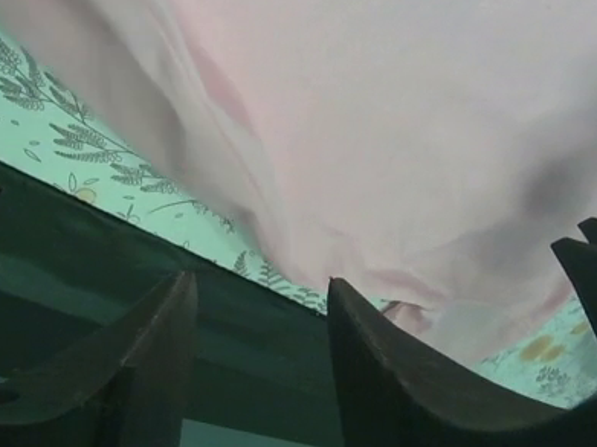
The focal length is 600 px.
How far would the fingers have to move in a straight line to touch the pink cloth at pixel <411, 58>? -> approx. 19.8 centimeters
